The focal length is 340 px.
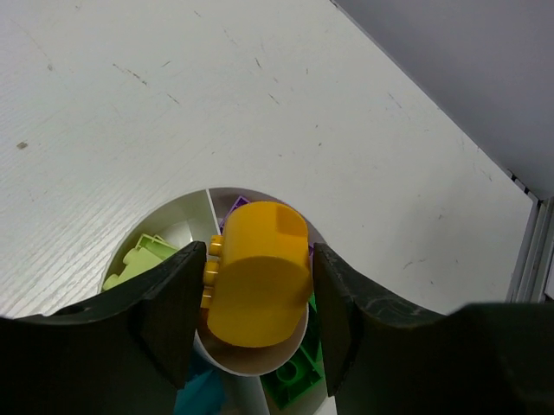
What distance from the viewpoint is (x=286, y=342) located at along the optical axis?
173 mm

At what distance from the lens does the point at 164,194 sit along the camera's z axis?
288 millimetres

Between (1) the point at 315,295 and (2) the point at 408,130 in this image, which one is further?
(2) the point at 408,130

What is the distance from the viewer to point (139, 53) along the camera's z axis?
31.5cm

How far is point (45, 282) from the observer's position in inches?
9.37

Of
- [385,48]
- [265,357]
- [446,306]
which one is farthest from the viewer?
[385,48]

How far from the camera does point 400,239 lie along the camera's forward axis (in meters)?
0.37

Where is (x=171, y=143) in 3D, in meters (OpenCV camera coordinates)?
(-0.088, -0.061, 0.303)

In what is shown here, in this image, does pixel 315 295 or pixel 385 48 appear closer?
pixel 315 295

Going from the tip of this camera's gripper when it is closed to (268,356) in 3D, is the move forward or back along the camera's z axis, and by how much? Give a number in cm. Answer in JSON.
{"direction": "forward", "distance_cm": 2.1}

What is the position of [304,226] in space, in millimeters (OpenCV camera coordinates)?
(14, 7, 144)

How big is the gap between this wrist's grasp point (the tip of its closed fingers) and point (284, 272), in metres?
0.02

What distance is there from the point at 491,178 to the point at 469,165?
0.04 meters

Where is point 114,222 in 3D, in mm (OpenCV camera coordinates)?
(-123, 9, 267)

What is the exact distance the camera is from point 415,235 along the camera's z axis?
1.255 ft

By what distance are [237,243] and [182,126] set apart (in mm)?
209

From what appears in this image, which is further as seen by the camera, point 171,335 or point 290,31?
point 290,31

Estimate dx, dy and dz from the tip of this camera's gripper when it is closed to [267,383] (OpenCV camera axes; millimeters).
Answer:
(4, 84, 48)

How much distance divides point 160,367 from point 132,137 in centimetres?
24.2

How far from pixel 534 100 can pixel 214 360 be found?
525 millimetres

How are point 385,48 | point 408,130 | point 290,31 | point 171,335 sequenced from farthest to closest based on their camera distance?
point 385,48
point 408,130
point 290,31
point 171,335

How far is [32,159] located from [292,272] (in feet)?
0.77

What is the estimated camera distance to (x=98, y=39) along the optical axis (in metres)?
0.30

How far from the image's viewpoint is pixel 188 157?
0.30 metres

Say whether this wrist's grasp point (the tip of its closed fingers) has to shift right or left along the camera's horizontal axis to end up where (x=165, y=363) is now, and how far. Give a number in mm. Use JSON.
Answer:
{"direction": "left", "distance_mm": 24}

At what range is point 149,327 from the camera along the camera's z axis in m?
0.08

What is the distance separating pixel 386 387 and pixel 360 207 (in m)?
0.31
